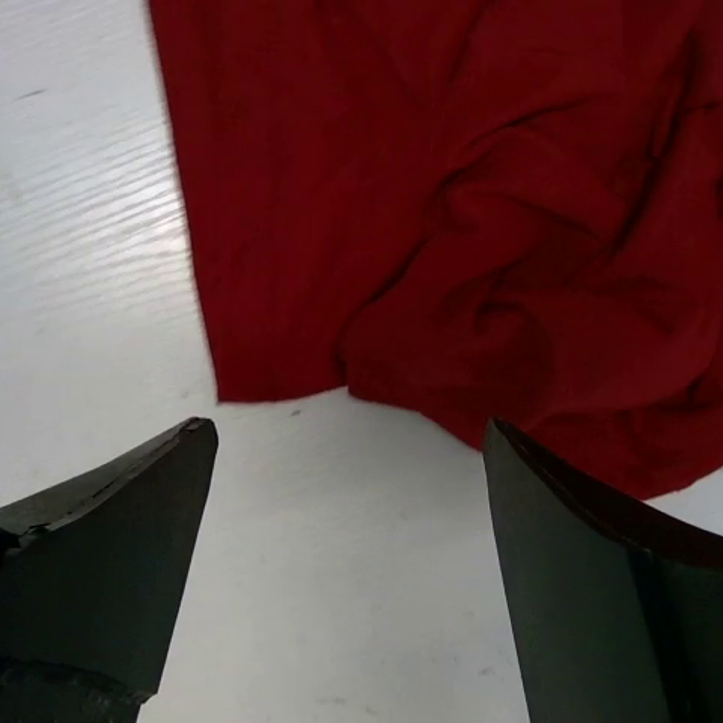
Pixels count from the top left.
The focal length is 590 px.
Distance between end-effector fingertips and the red cloth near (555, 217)?
Answer:
12.2 centimeters
